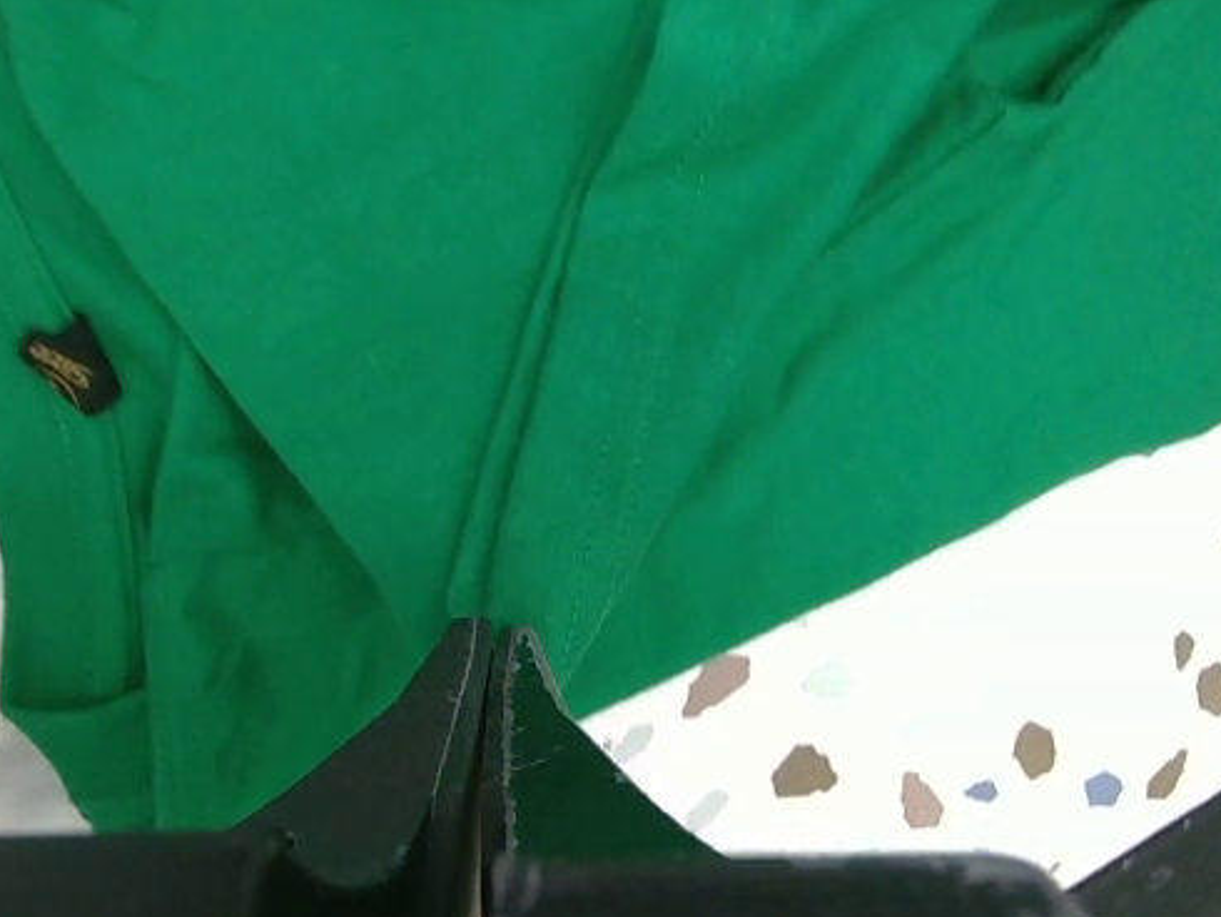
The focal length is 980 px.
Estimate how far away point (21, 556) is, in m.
0.183
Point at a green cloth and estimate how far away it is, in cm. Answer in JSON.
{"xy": [599, 262], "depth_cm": 20.1}
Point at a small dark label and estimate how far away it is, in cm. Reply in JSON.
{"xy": [73, 362], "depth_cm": 17.7}
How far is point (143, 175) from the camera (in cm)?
17.6
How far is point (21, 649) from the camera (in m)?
0.185
